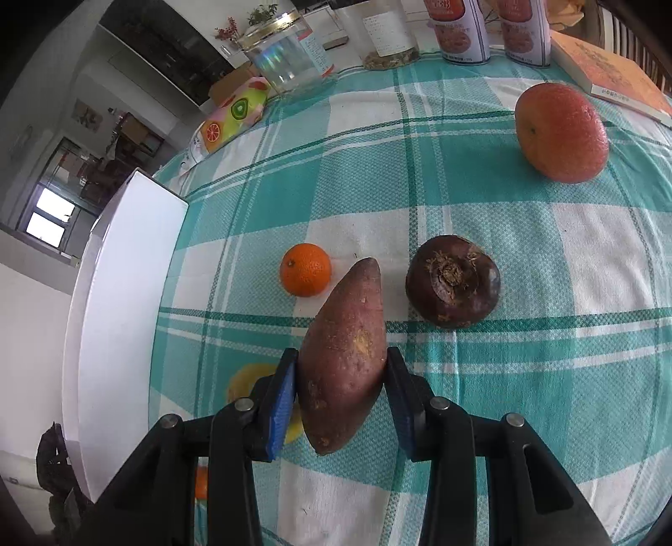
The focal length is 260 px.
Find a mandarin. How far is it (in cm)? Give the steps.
Location: (305, 270)
Opposite edges: (305, 242), (305, 297)
Size in the image = 297 − 242 = 55 px
Actual size ≈ 3.4 cm
Distance = focal length × actual size ÷ size in the image = 260 × 3.4 ÷ 55 = 16.1 cm
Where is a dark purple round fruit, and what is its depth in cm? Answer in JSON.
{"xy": [452, 280], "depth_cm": 11.2}
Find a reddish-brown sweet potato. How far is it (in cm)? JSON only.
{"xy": [345, 357], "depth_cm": 9.5}
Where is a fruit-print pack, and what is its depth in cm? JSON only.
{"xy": [233, 116], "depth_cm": 28.7}
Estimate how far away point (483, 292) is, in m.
0.108
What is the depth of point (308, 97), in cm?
26.7
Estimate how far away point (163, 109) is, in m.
2.633
